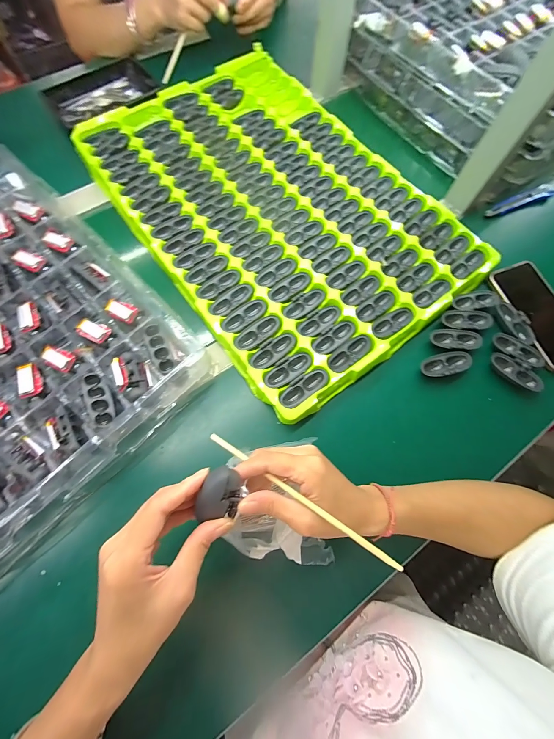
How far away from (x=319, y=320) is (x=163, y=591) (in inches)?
12.68

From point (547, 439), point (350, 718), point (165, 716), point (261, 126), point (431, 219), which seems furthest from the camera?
point (547, 439)

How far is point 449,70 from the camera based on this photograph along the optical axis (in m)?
0.417

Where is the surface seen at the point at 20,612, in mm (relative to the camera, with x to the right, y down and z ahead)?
(-258, 244, 290)

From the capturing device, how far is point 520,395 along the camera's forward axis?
37.6 centimetres

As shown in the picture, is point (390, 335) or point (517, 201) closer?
point (390, 335)

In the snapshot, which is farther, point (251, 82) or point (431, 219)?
point (251, 82)

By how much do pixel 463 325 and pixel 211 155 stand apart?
0.472m

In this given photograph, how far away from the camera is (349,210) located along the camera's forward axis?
45.2 centimetres

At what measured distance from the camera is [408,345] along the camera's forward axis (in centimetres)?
39.0

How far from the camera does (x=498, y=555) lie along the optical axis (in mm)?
283

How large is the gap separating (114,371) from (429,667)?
1.221ft

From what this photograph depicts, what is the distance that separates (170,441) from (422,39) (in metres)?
0.690

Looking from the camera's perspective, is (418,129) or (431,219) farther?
(418,129)

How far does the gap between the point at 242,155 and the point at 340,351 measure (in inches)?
14.83

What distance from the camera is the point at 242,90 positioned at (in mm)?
514

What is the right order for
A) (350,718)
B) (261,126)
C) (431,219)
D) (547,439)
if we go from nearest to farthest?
(350,718) < (431,219) < (261,126) < (547,439)

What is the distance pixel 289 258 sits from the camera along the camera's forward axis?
1.374 feet

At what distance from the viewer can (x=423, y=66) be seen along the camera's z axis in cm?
43.5

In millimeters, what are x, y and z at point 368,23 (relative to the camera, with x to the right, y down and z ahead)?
(144, -540, 452)

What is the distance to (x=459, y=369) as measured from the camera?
370mm

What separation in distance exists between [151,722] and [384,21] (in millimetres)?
958

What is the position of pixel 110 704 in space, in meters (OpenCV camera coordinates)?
(-0.113, 0.227, 0.196)
